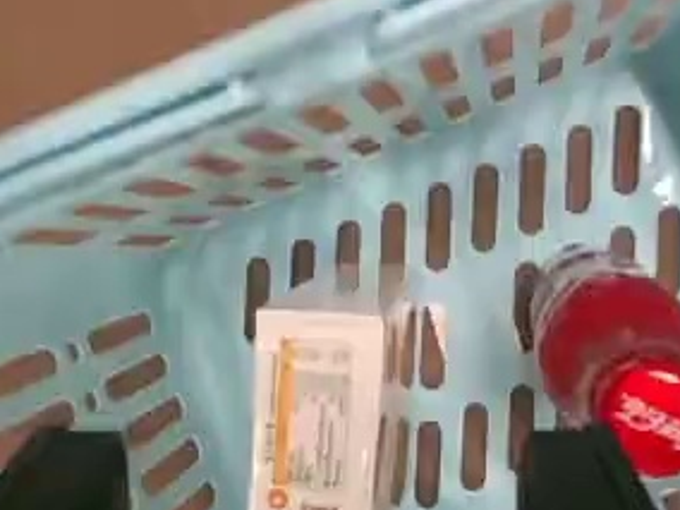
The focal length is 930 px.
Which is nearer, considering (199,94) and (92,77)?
(199,94)

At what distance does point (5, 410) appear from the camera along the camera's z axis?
1.000 ft

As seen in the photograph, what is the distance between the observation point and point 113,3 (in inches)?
16.76

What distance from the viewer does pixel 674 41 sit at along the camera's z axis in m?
0.349

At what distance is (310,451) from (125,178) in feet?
0.296

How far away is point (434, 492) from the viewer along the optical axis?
0.415 metres

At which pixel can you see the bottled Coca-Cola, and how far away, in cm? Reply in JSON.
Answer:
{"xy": [621, 369], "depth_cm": 22.3}

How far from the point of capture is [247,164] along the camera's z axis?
1.011 feet

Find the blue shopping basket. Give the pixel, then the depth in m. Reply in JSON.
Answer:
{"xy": [96, 180], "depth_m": 0.257}

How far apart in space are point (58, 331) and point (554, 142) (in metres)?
0.214

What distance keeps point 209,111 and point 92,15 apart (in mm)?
220

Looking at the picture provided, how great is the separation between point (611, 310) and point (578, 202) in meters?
0.142

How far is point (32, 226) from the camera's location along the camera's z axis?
0.895ft

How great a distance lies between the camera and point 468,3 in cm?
22.5

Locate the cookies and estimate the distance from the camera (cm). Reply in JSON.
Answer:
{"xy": [314, 477], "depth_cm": 25.9}

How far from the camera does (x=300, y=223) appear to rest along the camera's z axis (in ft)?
1.360

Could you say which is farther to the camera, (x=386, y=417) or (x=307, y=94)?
(x=386, y=417)

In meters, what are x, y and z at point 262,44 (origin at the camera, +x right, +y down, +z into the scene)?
(-0.020, -0.053, 0.232)

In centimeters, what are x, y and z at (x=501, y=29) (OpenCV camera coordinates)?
(4.5, -6.2, 25.0)

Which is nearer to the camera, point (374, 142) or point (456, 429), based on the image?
point (374, 142)
